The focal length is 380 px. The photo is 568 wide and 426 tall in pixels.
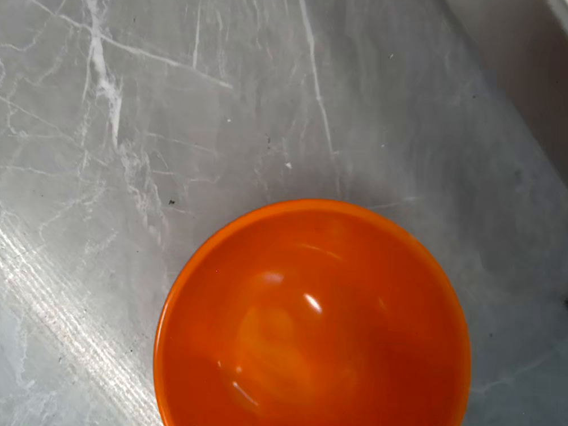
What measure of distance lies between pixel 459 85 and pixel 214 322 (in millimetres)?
162

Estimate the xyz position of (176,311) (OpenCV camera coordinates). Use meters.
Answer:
(-0.039, 0.034, 0.133)

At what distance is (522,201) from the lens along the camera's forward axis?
230mm

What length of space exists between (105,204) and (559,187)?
226mm

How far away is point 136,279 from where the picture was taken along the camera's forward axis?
179 millimetres

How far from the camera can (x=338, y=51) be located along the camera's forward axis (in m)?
0.207

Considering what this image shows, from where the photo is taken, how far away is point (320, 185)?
8.03 inches

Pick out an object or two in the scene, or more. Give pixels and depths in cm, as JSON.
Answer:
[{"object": "round glossy bowl", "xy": [314, 353], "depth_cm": 19.3}]

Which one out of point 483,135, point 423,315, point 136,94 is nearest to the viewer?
point 423,315

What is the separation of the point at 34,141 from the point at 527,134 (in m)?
0.245

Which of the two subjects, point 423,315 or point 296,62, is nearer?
point 423,315

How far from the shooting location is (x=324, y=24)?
0.206m

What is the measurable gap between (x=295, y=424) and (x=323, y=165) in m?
0.117

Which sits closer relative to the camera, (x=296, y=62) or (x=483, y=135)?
(x=296, y=62)

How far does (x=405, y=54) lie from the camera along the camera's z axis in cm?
21.6

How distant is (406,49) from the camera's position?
0.709ft

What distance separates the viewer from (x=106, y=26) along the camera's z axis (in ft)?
0.583

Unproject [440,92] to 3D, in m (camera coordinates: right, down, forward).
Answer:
(0.071, -0.054, 0.220)
